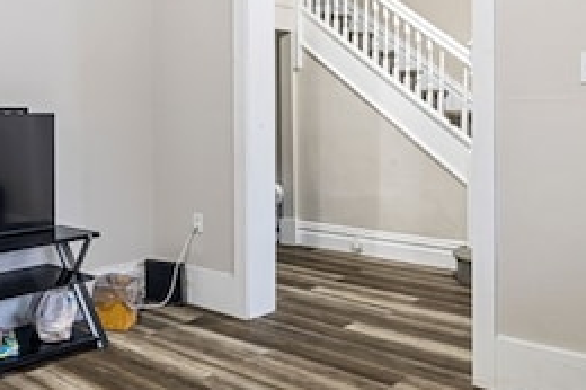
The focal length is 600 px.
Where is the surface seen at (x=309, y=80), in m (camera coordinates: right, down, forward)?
(0.10, -1.05, 5.54)

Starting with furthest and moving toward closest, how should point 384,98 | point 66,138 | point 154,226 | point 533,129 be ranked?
point 384,98, point 154,226, point 66,138, point 533,129

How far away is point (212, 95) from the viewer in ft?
11.6

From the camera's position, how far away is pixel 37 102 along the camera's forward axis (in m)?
3.04

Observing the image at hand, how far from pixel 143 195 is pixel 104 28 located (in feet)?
3.56

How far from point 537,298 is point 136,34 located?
2.49 meters

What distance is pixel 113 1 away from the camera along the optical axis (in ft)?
11.2

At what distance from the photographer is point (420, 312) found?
3863 millimetres

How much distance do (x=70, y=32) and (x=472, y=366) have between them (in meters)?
2.58

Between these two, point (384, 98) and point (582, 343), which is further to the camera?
point (384, 98)

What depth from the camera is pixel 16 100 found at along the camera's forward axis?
2.94 metres

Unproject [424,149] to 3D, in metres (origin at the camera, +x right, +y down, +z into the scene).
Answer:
(0.94, -0.38, 5.13)

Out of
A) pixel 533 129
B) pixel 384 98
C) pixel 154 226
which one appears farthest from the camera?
pixel 384 98

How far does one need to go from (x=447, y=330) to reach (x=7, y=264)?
2341 mm

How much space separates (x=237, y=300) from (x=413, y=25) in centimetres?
314

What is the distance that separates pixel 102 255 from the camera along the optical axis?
3507 millimetres

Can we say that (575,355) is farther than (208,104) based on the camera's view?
No

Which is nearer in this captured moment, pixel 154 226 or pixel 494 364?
pixel 494 364

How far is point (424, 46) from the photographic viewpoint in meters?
5.53

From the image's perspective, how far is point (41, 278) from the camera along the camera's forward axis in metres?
2.84

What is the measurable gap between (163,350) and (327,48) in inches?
131

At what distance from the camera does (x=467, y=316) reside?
3.82m

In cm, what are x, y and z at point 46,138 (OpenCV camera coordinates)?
(-124, -28, 282)
